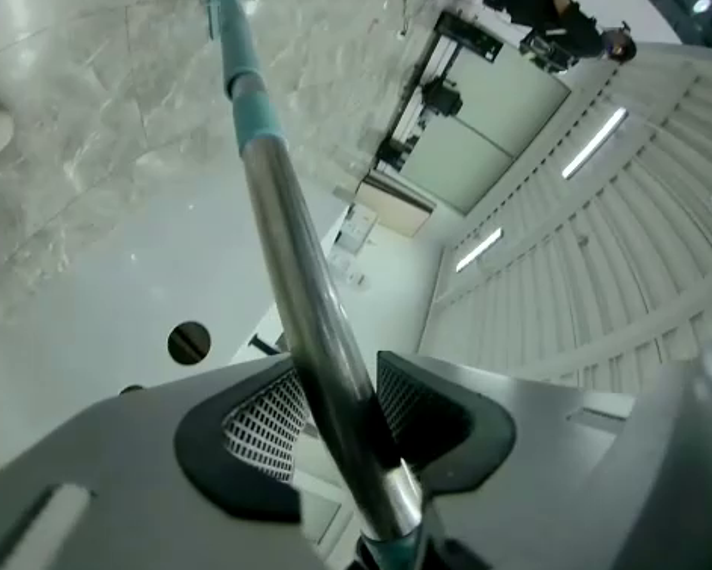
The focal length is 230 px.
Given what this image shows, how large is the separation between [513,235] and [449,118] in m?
2.61

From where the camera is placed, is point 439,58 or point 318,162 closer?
point 318,162

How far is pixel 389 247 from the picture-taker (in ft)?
17.31

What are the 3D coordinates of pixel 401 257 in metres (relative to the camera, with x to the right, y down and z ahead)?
(1.064, -0.622, 5.262)

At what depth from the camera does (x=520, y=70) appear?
95.91 inches

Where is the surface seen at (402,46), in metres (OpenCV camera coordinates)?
(0.558, -2.506, 1.619)

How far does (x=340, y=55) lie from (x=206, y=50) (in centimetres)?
97.7

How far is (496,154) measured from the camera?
154.67 inches

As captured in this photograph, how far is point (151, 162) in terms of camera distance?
479 millimetres

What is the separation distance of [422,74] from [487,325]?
14.538 feet

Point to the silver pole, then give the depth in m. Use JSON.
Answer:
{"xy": [298, 300], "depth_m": 0.096}

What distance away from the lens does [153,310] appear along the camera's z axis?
461 millimetres

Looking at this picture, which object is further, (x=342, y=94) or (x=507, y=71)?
(x=507, y=71)

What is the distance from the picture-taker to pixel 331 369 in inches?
3.72

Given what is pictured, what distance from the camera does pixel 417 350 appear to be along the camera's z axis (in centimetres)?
448.9

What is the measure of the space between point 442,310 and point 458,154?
337.9 cm

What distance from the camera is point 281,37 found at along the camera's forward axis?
53.8 cm

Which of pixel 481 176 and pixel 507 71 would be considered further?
pixel 481 176
